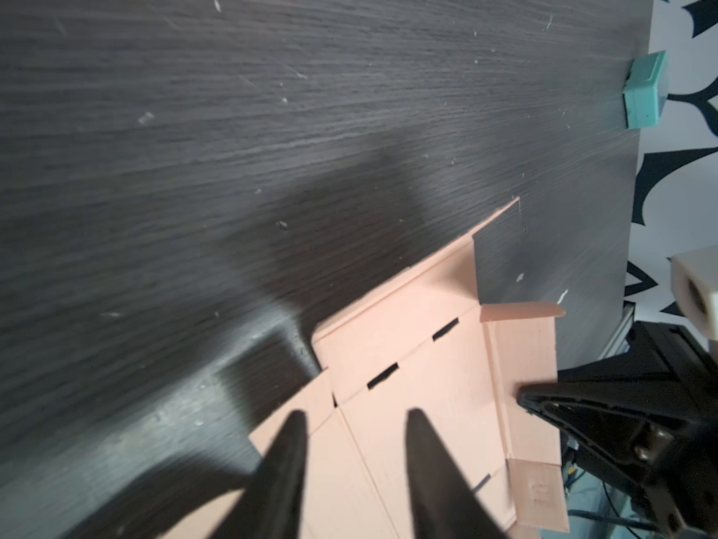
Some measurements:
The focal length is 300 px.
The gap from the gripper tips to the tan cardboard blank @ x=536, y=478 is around 0.216 m.
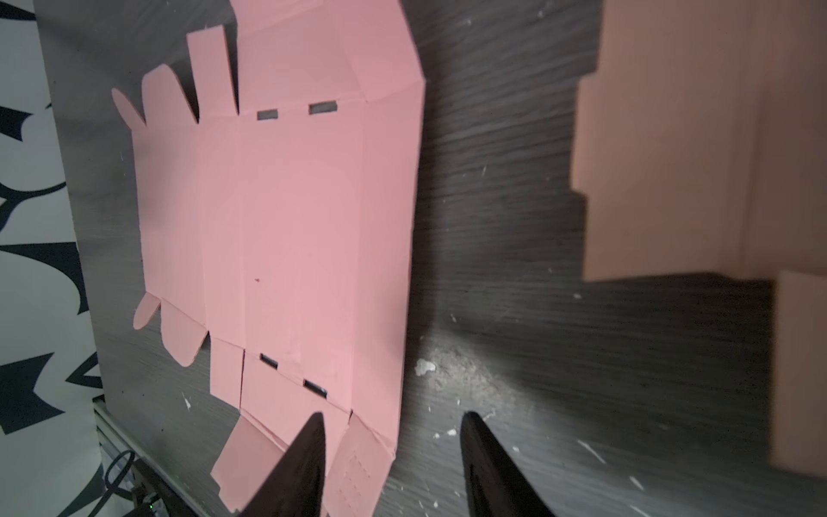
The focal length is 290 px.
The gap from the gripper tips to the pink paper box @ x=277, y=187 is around 0.130 m.
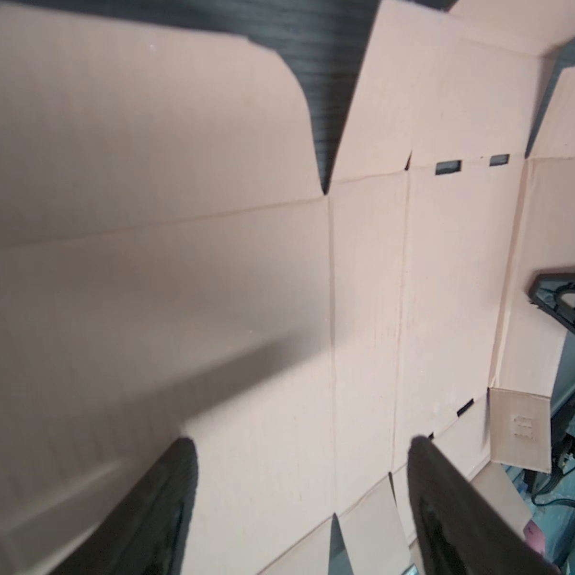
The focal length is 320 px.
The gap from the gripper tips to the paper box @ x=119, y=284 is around 0.067 m.
